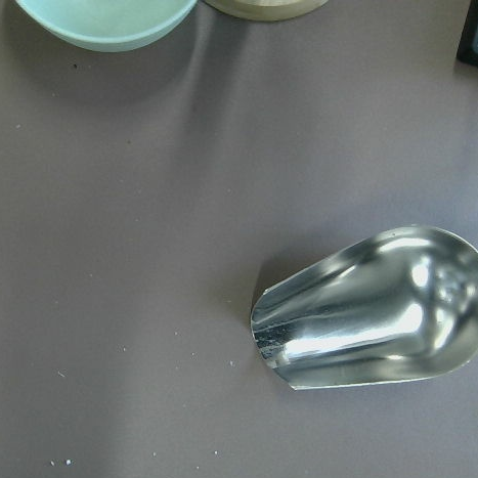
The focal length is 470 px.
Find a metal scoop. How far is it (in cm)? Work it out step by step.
Position in the image: (379, 306)
Opposite edges: (370, 237), (383, 383)
Span in pixels = sqrt((383 - 370)^2 + (383 - 237)^2) = 147 px
Real span ≈ 9.9 cm
Distance = focal length * real span / span in pixels = 470 * 9.9 / 147 = 31.7 cm
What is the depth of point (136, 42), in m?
0.28
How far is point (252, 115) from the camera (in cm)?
33.2
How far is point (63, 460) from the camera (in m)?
0.33
